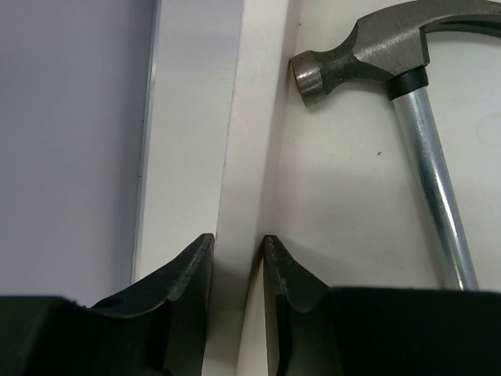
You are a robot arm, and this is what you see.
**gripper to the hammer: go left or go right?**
Right.

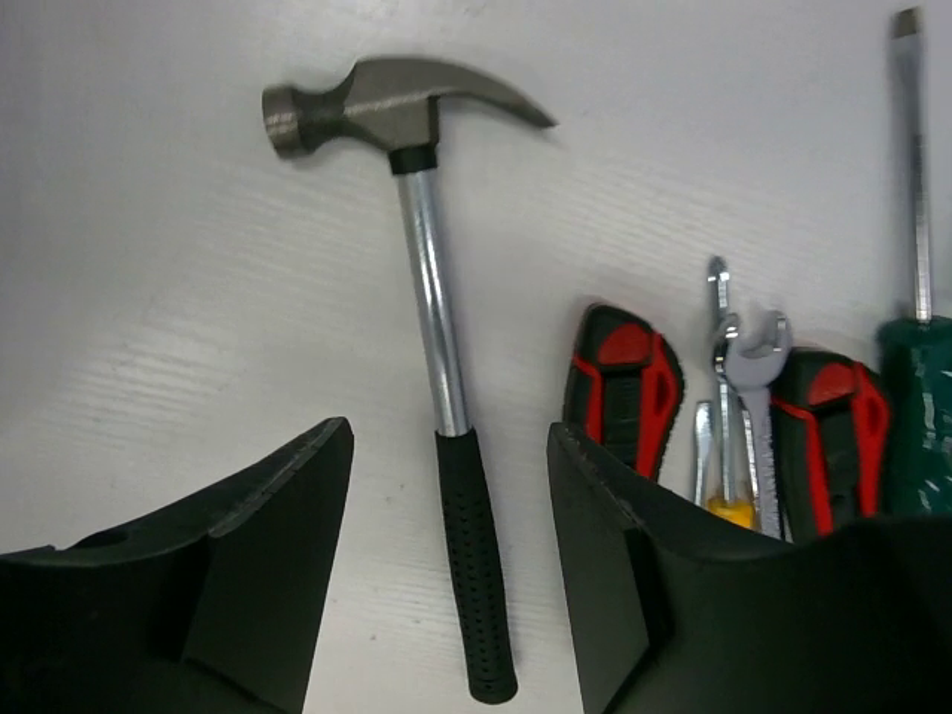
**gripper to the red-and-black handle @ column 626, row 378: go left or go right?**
Right.

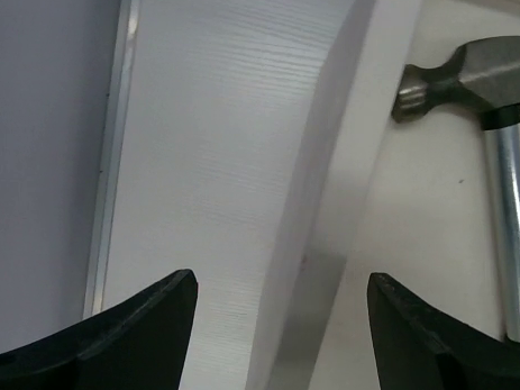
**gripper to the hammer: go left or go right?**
Right.

